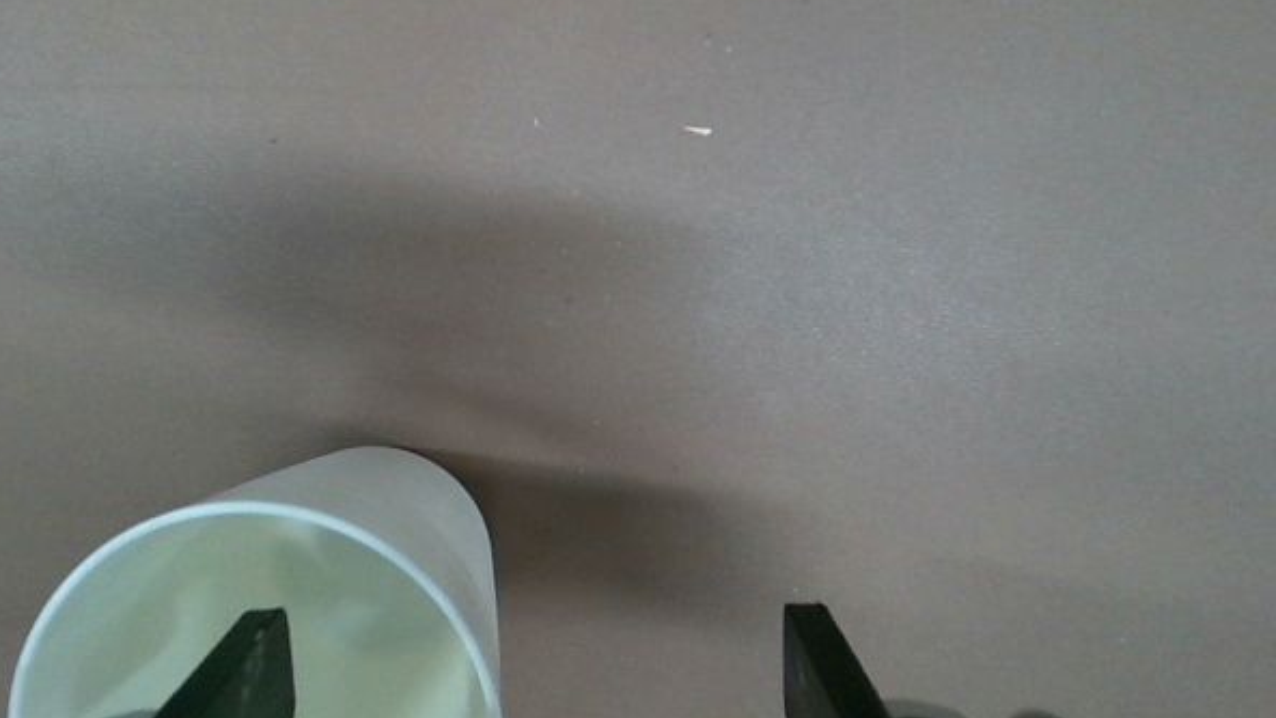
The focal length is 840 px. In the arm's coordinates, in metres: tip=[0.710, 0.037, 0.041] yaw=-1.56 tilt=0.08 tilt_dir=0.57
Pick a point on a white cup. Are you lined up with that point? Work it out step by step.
White cup: pixel (363, 537)
Where the gripper would land: (536, 617)
Gap right in the image ≈ -0.022 m
Gap up in the image ≈ 0.028 m
Image right, in the arm's axes = (cos(yaw), sin(yaw)) = (cos(-1.56), sin(-1.56)) = (0.011, -1.000)
Image up, in the arm's axes = (-sin(yaw), cos(yaw)) = (1.000, 0.011)
Move = gap right × image right + gap up × image up = -0.022 × (0.011, -1.000) + 0.028 × (1.000, 0.011) = (0.028, 0.022) m
New position = tip + move = (0.710, 0.037) + (0.028, 0.022) = (0.738, 0.059) m
Distance to move = √(0.028² + 0.022²) = 0.036 m
Lined up (within 0.02 m)? 0.036 ≥ 0.02, so no
